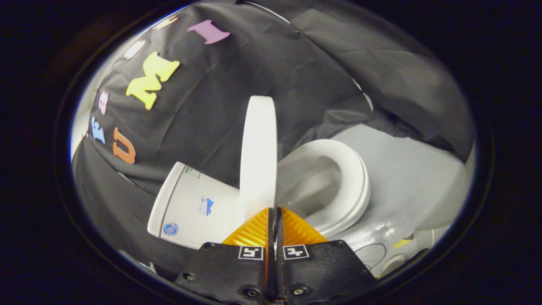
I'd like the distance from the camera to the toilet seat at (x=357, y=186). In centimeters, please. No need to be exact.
25
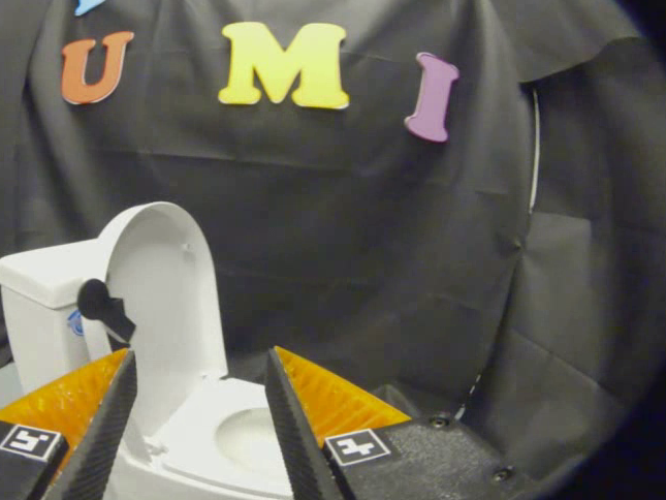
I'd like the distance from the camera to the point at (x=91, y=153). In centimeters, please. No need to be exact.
92
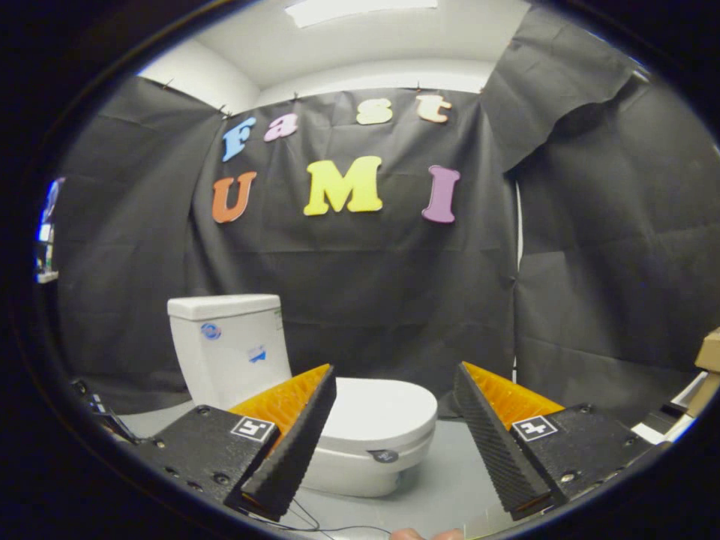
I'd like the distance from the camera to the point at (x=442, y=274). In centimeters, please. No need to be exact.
111
